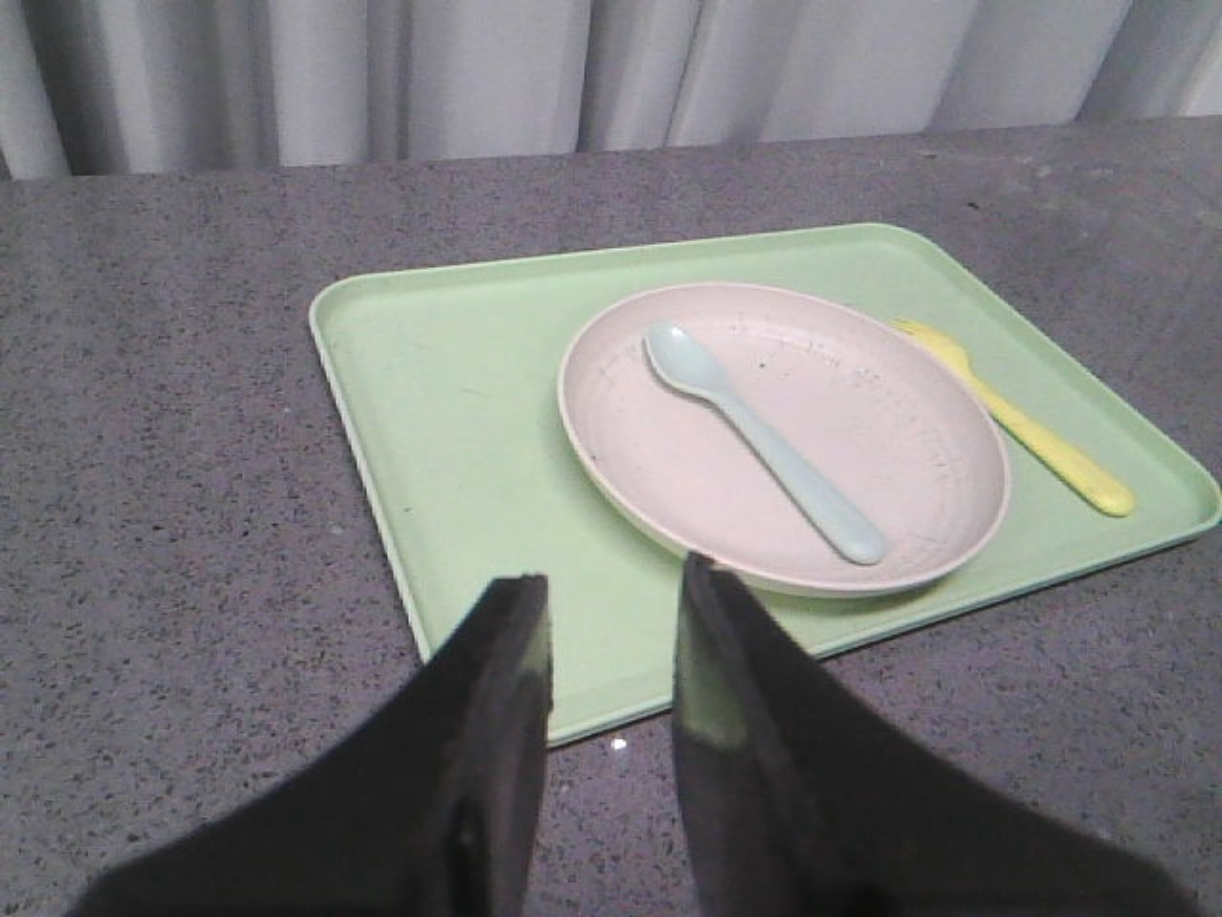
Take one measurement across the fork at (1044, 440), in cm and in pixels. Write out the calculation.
True size ≈ 15.6 cm
Endpoints: (903, 319), (1129, 513)
Size in the image = √((1129 - 903)² + (513 - 319)²) = 298 px
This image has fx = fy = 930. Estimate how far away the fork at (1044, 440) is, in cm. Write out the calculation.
Distance = focal length × true size / size in the image = 930 × 15.6 / 298 = 48.7 cm
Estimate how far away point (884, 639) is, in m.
0.363
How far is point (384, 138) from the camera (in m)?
0.611
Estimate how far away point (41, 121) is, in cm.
50.8
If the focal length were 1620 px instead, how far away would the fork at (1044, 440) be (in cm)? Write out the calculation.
Distance = focal length × true size / size in the image = 1620 × 15.6 / 298 = 84.8 cm
